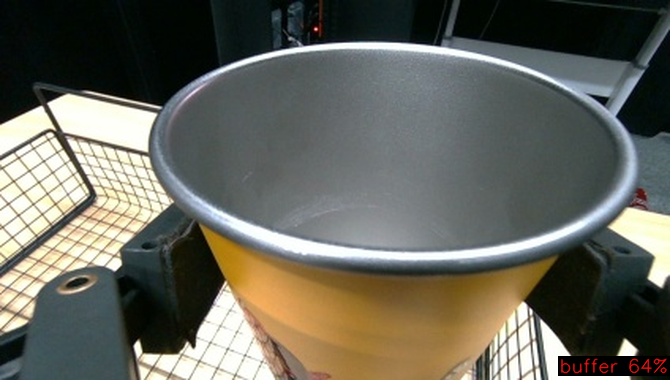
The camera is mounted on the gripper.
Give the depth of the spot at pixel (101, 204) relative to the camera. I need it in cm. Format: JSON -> {"answer_cm": 32.8}
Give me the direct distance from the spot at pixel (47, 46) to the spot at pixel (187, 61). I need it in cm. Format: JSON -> {"answer_cm": 50.1}
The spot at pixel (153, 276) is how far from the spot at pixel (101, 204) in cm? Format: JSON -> {"answer_cm": 32.6}
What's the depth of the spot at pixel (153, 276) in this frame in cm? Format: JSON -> {"answer_cm": 6.3}
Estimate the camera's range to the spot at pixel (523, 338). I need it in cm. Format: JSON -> {"answer_cm": 23.9}
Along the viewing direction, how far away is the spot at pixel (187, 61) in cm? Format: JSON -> {"answer_cm": 146.2}
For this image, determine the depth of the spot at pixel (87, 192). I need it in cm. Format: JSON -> {"answer_cm": 33.9}
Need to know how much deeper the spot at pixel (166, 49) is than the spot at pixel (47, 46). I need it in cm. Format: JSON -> {"answer_cm": 36.6}
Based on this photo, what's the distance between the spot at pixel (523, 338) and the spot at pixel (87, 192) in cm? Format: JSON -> {"answer_cm": 40.4}
